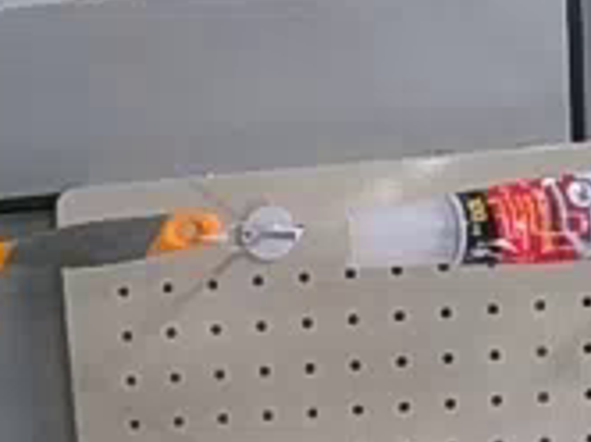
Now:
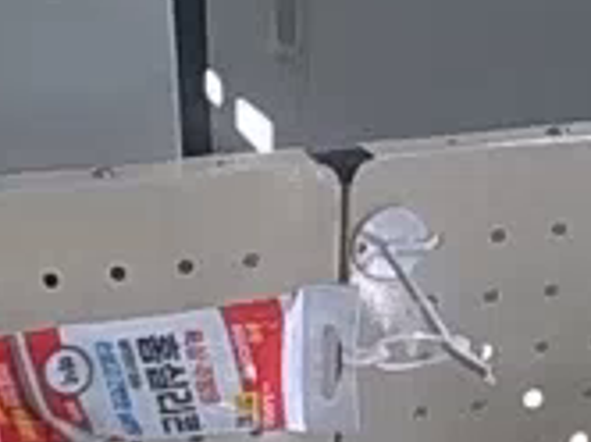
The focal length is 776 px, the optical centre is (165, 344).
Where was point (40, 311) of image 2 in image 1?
hidden
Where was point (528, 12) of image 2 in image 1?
out of view
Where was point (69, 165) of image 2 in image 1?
[494, 151]
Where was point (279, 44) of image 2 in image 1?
out of view
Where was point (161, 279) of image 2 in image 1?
hidden
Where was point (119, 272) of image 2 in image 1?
hidden
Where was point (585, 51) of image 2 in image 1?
out of view
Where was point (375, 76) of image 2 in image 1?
out of view
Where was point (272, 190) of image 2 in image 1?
out of view
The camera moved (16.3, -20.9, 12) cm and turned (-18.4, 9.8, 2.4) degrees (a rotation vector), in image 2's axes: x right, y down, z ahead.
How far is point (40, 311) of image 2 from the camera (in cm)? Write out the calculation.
In image 1: hidden, so can't triangulate
Estimated depth ~ 33.7 cm
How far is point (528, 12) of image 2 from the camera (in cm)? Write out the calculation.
In image 1: out of view, so can't triangulate
Estimated depth ~ 34.7 cm
